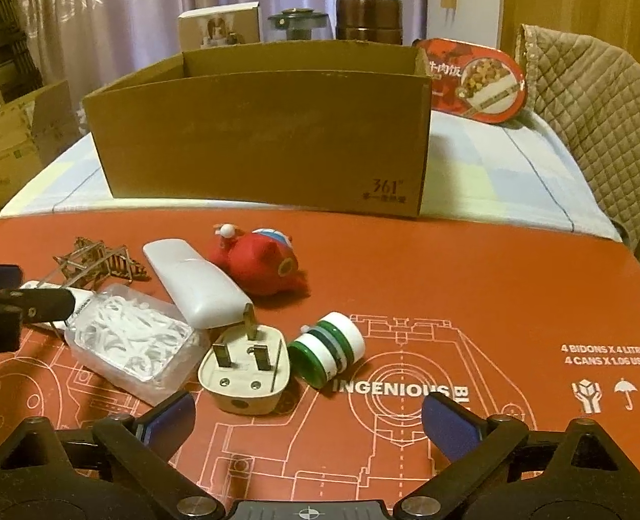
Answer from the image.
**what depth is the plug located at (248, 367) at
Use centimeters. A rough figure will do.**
19

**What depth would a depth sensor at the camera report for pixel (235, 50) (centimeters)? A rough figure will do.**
45

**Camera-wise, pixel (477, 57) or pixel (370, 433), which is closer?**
pixel (370, 433)

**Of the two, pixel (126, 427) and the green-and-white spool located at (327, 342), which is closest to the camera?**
pixel (126, 427)

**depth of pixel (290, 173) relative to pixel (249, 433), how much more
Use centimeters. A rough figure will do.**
15

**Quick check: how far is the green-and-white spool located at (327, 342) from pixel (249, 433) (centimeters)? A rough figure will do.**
6

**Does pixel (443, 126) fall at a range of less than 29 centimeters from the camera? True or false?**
false

